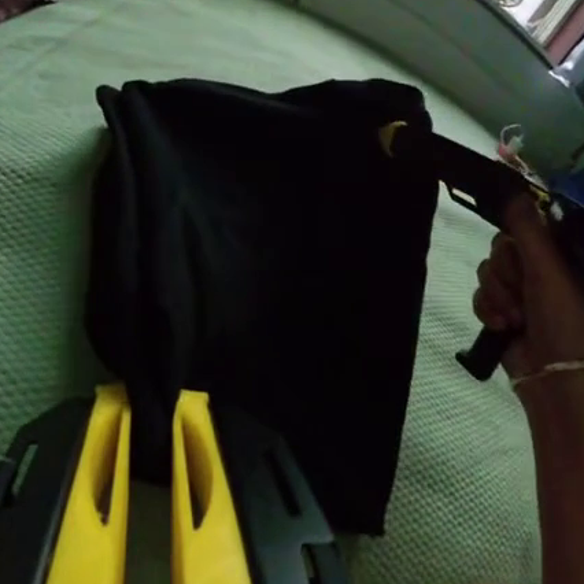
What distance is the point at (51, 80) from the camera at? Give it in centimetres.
41.8 cm.
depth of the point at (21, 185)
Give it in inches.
11.4 in.
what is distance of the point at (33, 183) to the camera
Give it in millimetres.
297 mm.
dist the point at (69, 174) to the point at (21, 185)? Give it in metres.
0.046 m.
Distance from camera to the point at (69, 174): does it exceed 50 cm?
No.
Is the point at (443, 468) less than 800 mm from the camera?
Yes.
